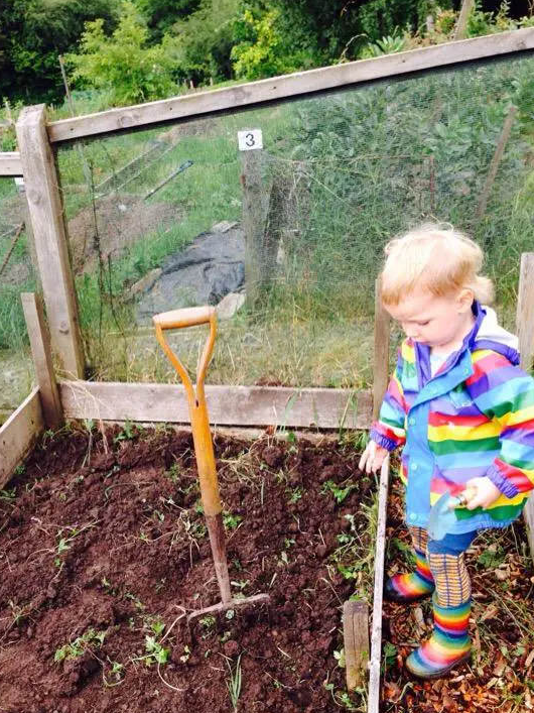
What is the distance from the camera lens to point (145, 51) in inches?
722

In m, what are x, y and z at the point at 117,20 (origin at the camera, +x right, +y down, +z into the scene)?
(-8.50, -19.05, 36.37)

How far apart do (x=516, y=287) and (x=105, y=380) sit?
90.1 inches

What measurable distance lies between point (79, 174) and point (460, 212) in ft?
6.54

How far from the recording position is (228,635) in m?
2.33

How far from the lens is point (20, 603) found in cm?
255

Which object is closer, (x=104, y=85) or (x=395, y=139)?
(x=395, y=139)

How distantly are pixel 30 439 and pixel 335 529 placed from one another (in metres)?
1.70

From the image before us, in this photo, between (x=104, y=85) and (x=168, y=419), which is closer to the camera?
(x=168, y=419)

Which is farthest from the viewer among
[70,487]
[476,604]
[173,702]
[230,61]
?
[230,61]

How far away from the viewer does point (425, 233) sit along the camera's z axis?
187 centimetres

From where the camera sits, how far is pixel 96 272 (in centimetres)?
359

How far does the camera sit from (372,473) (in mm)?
3119

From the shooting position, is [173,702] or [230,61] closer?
[173,702]

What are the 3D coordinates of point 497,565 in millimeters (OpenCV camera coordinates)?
(933, 845, 2660)

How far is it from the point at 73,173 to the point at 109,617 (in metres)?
2.21

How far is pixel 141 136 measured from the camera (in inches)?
130

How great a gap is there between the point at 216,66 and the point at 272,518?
1323 inches

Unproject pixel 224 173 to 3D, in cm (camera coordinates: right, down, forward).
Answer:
(-23, -96, 340)

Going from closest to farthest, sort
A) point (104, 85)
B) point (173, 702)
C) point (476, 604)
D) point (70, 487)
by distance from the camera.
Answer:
point (173, 702) < point (476, 604) < point (70, 487) < point (104, 85)

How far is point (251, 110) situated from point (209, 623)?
233 centimetres

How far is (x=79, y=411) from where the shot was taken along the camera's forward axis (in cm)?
360

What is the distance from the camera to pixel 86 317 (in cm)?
364
